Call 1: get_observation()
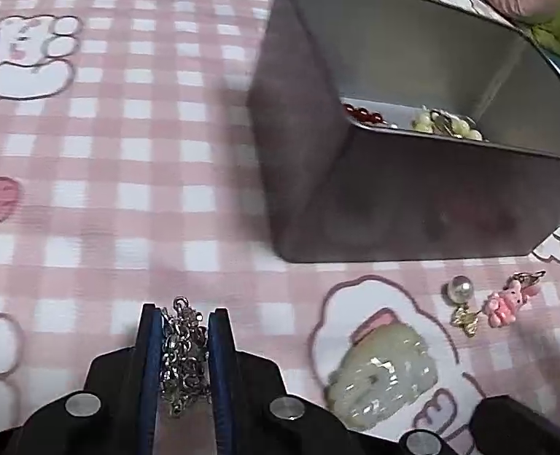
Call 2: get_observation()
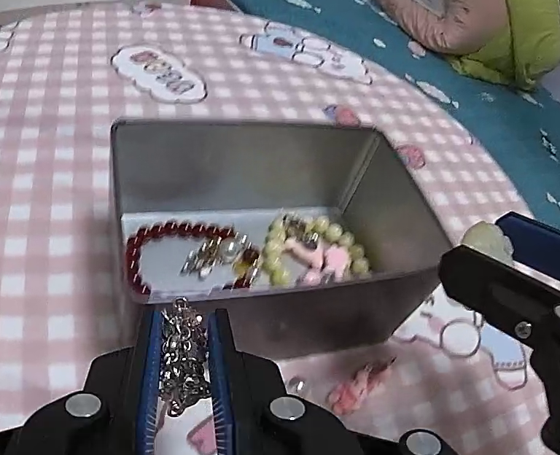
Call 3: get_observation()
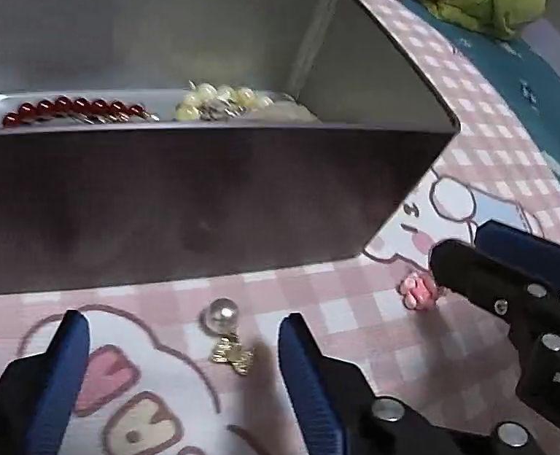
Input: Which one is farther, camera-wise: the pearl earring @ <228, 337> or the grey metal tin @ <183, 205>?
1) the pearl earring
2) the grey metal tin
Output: 1
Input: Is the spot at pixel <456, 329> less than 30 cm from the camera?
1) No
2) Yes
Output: 2
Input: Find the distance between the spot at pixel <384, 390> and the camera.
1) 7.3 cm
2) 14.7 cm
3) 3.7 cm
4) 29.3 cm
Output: 2
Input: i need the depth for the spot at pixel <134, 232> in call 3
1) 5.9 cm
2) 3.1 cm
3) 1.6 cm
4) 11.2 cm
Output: 4
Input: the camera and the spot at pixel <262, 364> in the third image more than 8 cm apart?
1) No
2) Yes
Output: 2
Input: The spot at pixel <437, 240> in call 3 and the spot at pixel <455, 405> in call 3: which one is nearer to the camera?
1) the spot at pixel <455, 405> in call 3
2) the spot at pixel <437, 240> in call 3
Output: 1
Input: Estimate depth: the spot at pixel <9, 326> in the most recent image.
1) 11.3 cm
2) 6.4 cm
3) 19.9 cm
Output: 1
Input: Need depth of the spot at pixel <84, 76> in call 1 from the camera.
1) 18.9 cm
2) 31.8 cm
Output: 1
